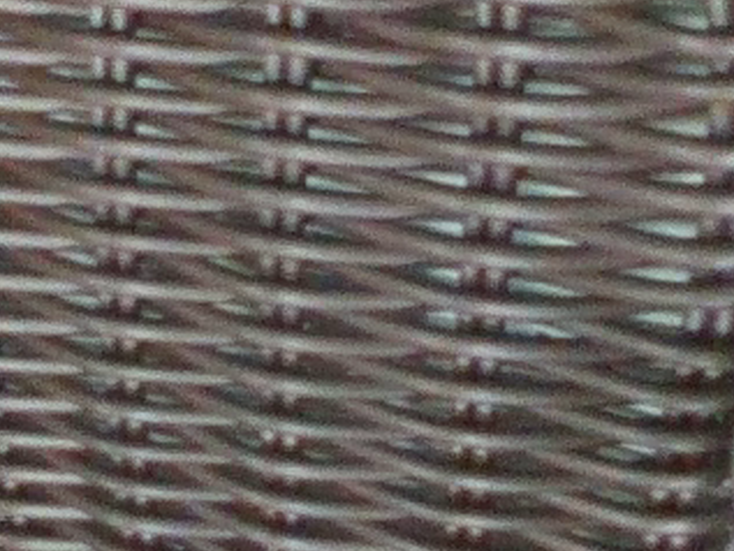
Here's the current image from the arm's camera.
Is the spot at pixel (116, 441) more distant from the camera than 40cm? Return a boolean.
false

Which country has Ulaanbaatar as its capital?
Ulaanbaatar is the capital of Mongolia.

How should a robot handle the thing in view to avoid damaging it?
Gently, without snagging or pulling the strands.

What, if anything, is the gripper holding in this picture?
Nothing visible; no gripper is in view.

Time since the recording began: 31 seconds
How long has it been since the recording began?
31 seconds

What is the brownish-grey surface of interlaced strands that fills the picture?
It is a woven wicker-style surface, though what it belongs to can't be seen.

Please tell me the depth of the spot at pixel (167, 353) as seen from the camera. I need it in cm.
19.8cm

